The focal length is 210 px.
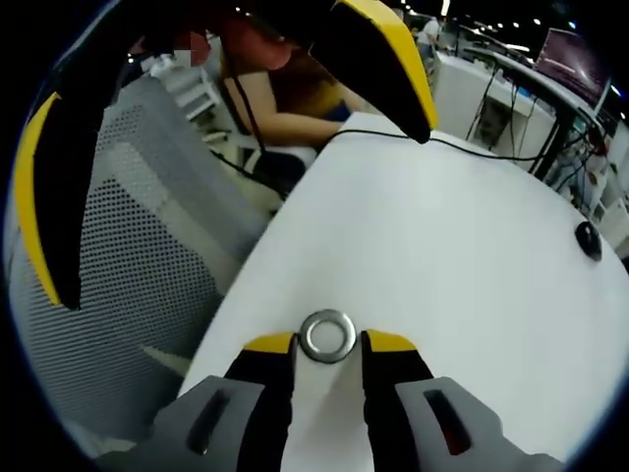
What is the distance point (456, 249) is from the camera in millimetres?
147

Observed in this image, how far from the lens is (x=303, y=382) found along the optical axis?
4.23 inches

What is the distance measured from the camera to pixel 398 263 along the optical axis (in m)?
0.15

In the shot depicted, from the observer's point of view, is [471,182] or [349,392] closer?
[349,392]

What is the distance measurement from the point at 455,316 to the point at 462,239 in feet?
0.23

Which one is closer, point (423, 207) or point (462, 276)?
point (462, 276)

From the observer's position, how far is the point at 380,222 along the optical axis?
0.17 m

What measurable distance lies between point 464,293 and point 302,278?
0.404ft

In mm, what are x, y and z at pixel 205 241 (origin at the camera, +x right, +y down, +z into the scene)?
(-94, 0, 153)

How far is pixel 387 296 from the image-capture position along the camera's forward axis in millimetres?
134

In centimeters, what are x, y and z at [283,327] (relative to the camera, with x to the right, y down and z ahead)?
(-2.5, 5.7, 12.7)

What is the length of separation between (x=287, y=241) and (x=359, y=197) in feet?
0.25

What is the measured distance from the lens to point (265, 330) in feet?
0.42

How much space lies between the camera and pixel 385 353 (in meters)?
0.08

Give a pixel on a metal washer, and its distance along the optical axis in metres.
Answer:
(326, 336), 0.123 metres

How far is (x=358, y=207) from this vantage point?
17.6 cm

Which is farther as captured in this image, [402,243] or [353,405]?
[402,243]

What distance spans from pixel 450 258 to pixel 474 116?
1.83m
